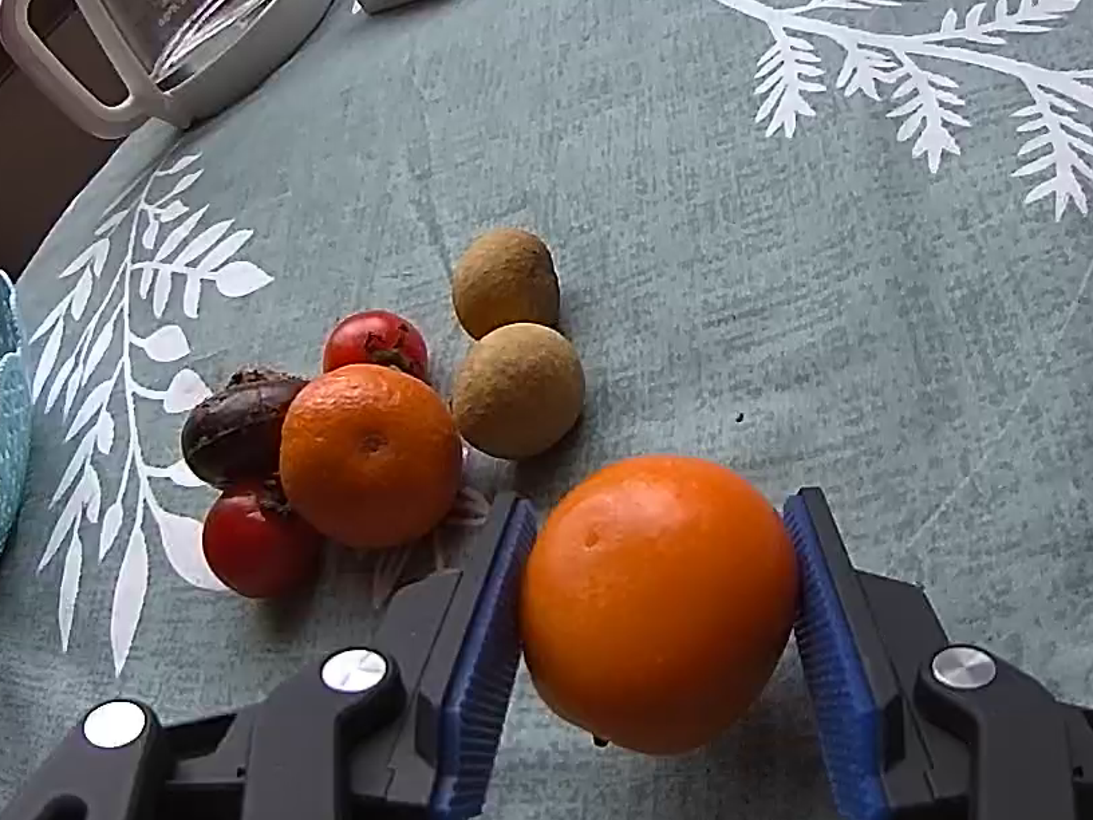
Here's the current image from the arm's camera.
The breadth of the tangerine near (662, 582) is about 3.4 centimeters.
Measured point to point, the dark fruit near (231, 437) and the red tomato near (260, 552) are 2.8 centimeters apart.
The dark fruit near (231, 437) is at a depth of 17.2 centimeters.
